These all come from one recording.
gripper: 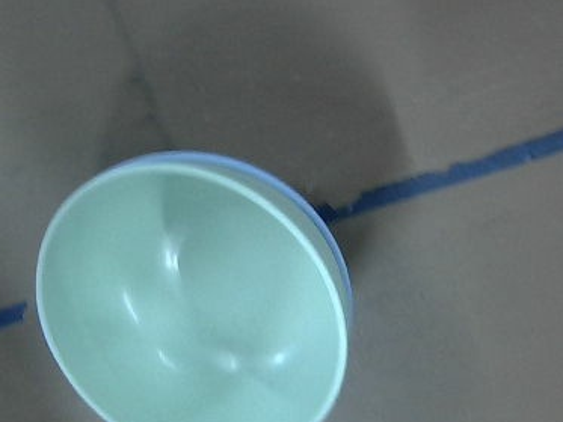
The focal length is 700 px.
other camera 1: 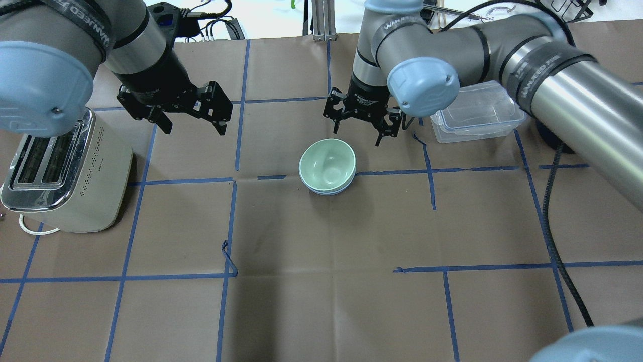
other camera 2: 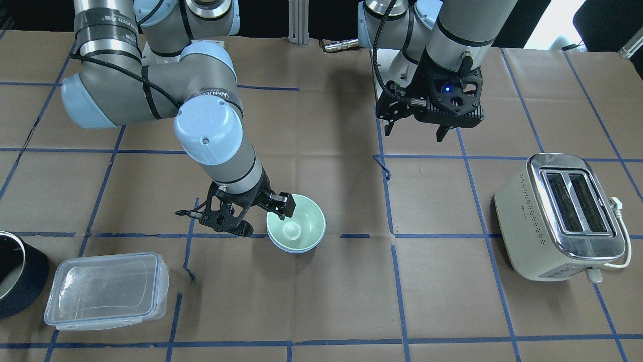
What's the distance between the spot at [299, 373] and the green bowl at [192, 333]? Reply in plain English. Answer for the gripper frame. Approximately 6.0 cm.
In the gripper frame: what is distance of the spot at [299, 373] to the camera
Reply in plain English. Maybe 31.8 cm.
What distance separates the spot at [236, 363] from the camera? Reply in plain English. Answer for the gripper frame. It's 33.9 cm away.
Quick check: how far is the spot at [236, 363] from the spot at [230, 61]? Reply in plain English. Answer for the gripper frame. 14.4 cm or so.
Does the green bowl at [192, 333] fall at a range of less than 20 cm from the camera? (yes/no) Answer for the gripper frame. no
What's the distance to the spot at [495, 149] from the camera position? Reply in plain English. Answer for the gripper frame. It's about 31.4 cm away.
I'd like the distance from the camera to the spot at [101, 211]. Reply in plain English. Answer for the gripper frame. Maybe 29.8 cm.
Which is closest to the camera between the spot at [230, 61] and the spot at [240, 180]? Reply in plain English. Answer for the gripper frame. The spot at [240, 180] is closest.
